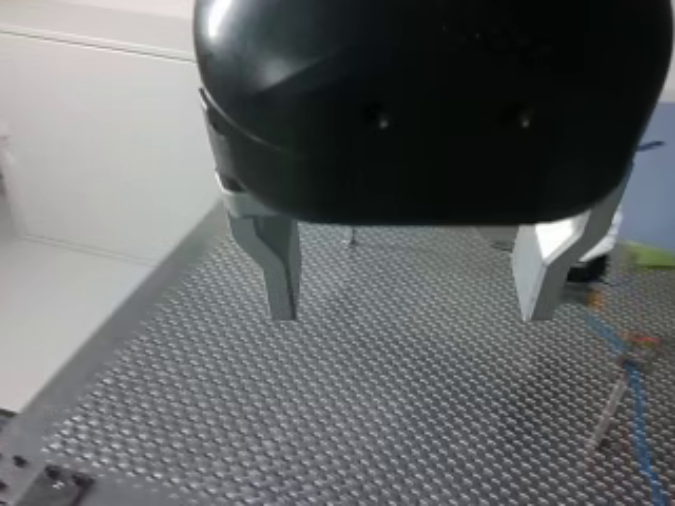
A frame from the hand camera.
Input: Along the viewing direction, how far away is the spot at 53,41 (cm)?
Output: Maybe 172.8 centimetres.
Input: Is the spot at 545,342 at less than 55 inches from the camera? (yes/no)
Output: yes
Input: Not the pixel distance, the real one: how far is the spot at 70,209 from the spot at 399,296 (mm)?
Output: Close to 1472 millimetres.
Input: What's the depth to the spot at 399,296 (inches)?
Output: The camera is 36.5 inches from the spot at 399,296.
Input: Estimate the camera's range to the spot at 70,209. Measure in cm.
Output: Around 205.5 centimetres.
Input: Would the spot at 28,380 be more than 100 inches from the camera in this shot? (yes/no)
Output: no
